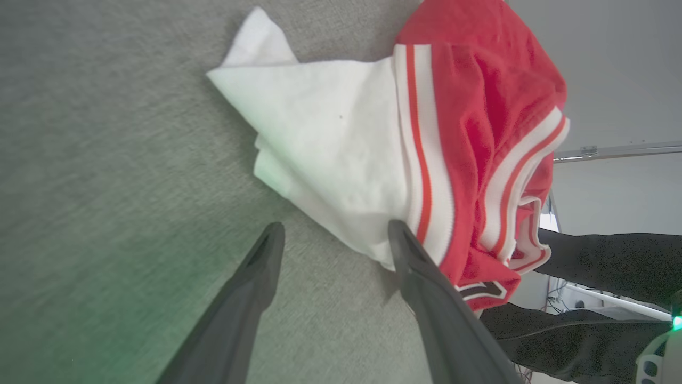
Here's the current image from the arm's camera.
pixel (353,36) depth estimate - 19 centimetres.
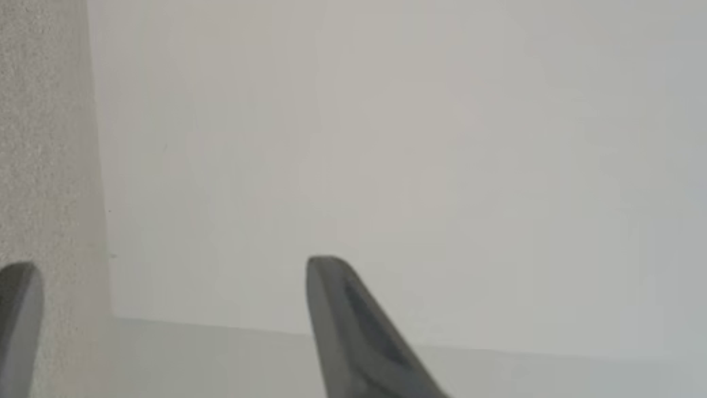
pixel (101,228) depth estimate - 44 centimetres.
